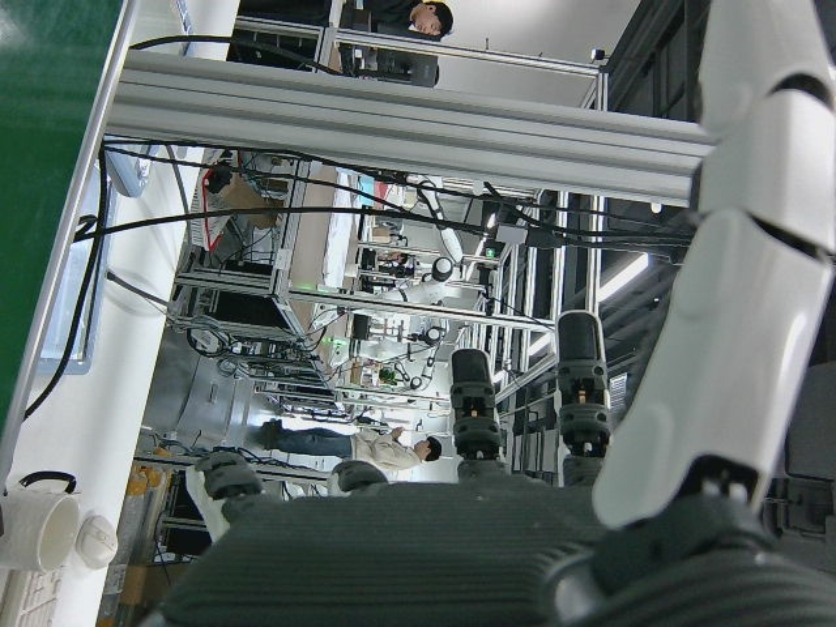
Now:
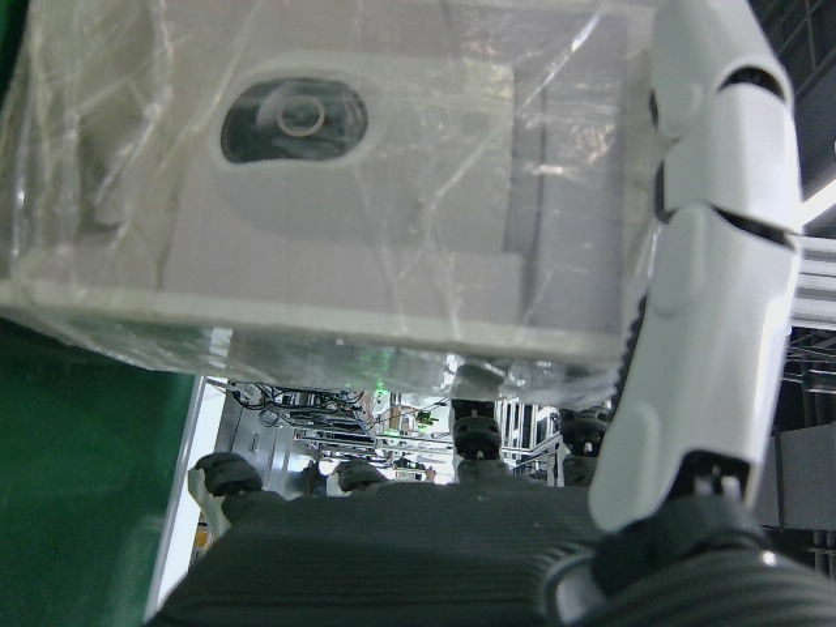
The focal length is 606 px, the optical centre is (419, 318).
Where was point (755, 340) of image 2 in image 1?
moved
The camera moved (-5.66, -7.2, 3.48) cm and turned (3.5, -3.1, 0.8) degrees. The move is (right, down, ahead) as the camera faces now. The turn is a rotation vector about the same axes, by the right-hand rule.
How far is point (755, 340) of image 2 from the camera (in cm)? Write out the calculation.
Match in image 1: it moved, so can't triangulate
Depth by eye: about 8.4 cm
